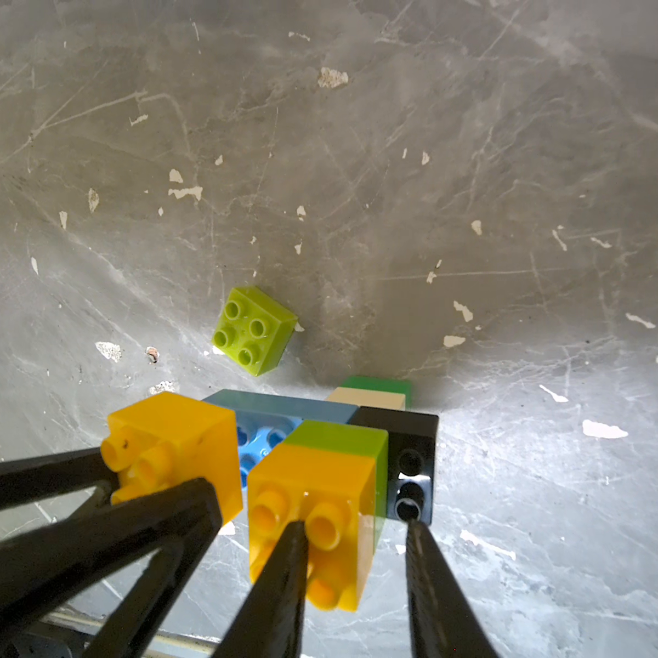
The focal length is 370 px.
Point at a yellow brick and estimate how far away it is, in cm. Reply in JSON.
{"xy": [169, 444], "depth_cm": 9.9}
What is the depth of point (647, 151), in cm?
13.9
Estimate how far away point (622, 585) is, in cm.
16.2
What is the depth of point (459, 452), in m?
0.175
